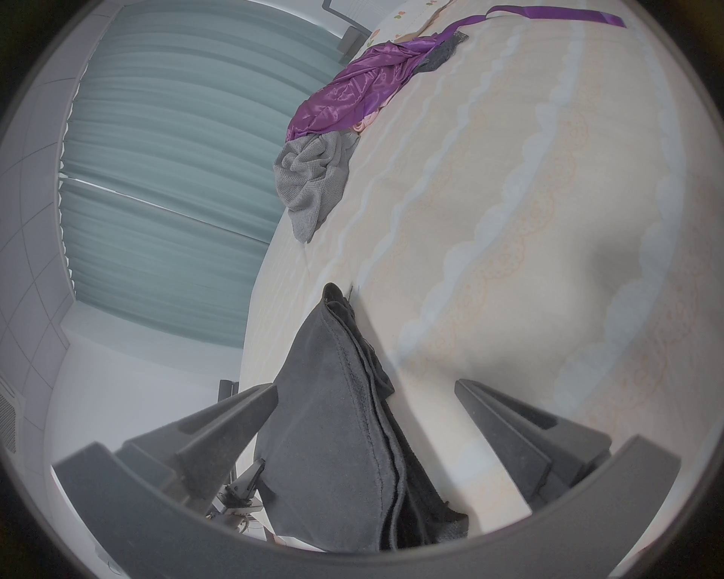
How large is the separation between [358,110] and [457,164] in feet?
1.052

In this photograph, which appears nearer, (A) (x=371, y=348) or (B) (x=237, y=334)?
(A) (x=371, y=348)

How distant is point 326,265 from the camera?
25.3 cm

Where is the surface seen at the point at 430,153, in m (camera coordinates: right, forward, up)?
(0.059, 0.142, 0.118)

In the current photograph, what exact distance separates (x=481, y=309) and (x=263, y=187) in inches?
65.32

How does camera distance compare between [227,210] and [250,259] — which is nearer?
[227,210]

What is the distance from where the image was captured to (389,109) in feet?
0.818

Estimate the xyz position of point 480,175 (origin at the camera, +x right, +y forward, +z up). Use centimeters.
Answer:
(7.4, 9.9, 7.0)

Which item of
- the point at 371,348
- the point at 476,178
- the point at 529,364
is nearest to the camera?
the point at 529,364

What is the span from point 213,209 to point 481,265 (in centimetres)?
180.7

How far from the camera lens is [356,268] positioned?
19.0 centimetres

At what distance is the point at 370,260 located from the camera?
17.3 centimetres

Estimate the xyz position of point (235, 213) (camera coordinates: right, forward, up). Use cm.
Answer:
(-101.9, 133.9, 61.2)

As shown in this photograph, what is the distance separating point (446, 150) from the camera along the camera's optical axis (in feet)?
0.417

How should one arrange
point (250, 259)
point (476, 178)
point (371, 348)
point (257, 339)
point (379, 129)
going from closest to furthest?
point (476, 178)
point (371, 348)
point (379, 129)
point (257, 339)
point (250, 259)

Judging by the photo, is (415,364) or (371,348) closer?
(415,364)

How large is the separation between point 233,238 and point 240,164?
622 millimetres

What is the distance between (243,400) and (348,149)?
409mm

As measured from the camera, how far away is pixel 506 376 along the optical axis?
0.218ft

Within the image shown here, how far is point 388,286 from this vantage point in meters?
0.145

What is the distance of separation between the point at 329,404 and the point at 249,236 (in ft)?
5.697

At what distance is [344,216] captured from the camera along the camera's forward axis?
0.254 m

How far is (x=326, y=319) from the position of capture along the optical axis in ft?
0.543
